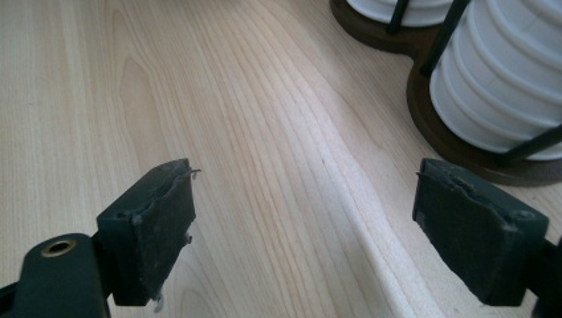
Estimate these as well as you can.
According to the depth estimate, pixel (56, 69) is 0.222 metres from the camera.
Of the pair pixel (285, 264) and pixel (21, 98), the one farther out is pixel (21, 98).
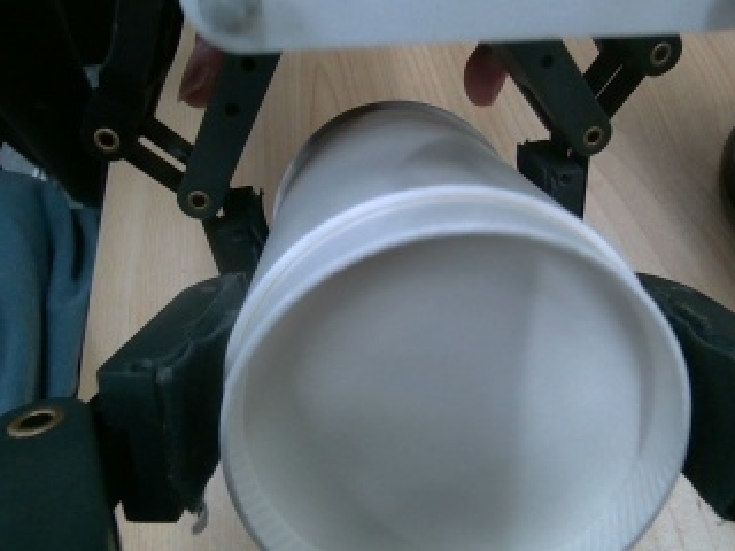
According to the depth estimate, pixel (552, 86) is 0.114 metres from the camera.
